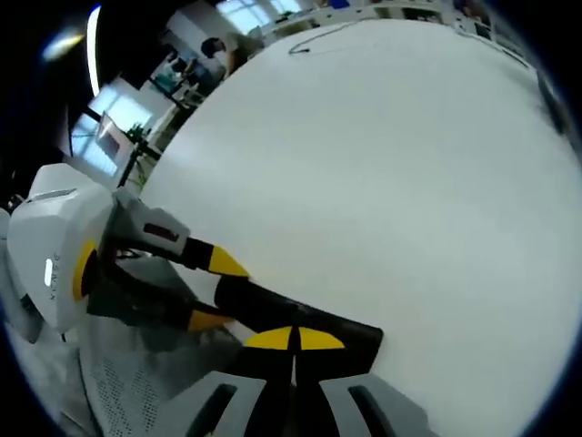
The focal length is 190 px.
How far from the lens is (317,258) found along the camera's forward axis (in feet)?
0.51

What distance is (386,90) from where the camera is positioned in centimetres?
18.2

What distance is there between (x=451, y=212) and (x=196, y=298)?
27.2 centimetres

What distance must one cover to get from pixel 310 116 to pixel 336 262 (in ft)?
0.65

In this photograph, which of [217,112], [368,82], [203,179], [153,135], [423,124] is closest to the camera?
[423,124]

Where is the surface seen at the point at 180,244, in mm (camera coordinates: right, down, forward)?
(-80, 7, 121)

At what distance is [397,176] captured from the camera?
144mm

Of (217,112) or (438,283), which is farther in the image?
(217,112)

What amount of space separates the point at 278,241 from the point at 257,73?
58.8 cm

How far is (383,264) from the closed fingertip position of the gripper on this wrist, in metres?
0.06

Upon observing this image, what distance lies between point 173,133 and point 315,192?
215.0cm

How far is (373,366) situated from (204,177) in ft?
1.14

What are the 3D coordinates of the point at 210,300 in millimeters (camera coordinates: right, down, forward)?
(-92, 74, 193)

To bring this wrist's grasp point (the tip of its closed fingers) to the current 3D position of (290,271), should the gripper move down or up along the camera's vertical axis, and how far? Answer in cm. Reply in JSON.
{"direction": "up", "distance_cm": 2.4}

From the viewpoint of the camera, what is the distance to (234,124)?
13.03 inches

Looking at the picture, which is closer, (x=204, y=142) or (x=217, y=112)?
(x=204, y=142)

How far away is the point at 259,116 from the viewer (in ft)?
0.96

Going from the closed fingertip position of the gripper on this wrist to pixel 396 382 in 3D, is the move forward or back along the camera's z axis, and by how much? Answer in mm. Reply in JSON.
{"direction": "back", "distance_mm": 38}

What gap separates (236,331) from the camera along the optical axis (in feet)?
0.52

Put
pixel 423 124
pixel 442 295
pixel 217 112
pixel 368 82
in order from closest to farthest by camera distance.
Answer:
pixel 442 295
pixel 423 124
pixel 368 82
pixel 217 112

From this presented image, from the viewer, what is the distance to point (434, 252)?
11.2 cm

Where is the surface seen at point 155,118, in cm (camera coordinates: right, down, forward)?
(-188.5, -158.5, 177.2)

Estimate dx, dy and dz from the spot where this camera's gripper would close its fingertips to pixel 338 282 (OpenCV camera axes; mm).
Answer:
(24, -19, 12)

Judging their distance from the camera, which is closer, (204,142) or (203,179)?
(203,179)

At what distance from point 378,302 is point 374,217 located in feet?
0.22

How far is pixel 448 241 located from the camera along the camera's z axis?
0.11 meters

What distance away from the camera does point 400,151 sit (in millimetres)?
149
